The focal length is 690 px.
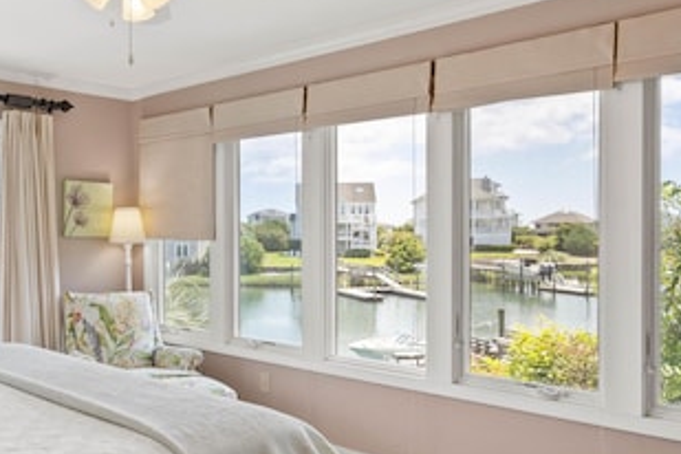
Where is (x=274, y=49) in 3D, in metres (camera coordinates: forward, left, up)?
(4.31, 0.44, 1.12)

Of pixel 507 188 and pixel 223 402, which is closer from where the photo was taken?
pixel 223 402

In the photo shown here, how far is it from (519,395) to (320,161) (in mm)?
1736

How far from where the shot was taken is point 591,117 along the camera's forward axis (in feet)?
11.2

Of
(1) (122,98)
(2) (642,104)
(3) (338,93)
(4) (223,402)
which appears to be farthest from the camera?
(1) (122,98)

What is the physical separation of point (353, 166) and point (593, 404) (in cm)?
179

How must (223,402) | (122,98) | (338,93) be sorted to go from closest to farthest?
(223,402)
(338,93)
(122,98)

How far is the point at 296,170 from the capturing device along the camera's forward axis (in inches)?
176

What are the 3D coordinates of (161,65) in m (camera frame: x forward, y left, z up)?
(4.57, 1.24, 1.12)

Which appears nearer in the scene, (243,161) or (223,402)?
(223,402)

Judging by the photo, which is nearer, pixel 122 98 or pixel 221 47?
pixel 221 47

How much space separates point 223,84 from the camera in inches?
186

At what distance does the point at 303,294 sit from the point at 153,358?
107cm

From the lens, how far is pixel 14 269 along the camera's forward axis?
429cm

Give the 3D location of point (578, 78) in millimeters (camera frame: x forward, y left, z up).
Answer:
(3293, -1009, 657)

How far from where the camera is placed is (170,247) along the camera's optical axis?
524cm

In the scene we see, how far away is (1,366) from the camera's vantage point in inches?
102

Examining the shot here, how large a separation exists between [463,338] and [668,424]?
96cm

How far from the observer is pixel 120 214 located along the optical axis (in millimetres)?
4965

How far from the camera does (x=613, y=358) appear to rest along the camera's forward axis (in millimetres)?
3281

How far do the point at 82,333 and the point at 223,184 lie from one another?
1.42 meters

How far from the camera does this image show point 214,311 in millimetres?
4792

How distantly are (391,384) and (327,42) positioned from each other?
6.59 ft
